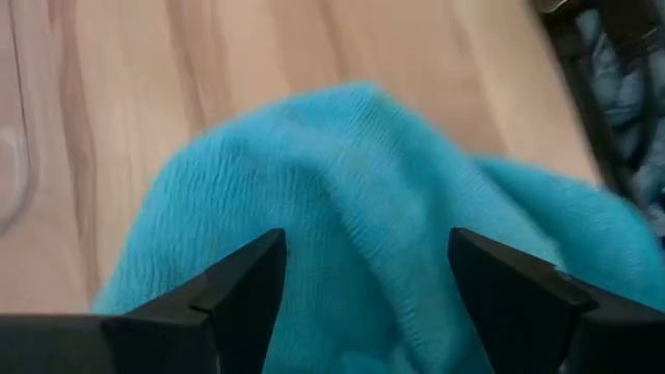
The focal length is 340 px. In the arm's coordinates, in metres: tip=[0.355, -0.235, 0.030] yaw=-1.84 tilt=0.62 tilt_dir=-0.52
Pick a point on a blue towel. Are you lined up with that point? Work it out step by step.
Blue towel: at (353, 197)
Going straight down, the gripper lands at: (365, 249)
Gap right in the image ≈ -0.005 m
Gap up in the image ≈ 0.016 m
Image right, in the arm's axes = (cos(yaw), sin(yaw)) = (cos(-1.84), sin(-1.84)) = (-0.266, -0.964)
Image up, in the arm's axes = (-sin(yaw), cos(yaw)) = (0.964, -0.266)
Move = gap right * image right + gap up * image up = -0.005 * (-0.266, -0.964) + 0.016 * (0.964, -0.266) = (0.017, 0.001) m
New position = tip + move = (0.355, -0.235) + (0.017, 0.001) = (0.372, -0.234) m
Length of the move = sqrt(0.017^2 + 0.001^2) = 0.017 m
Lined up (within 0.02 m)? 0.017 < 0.02, so yes
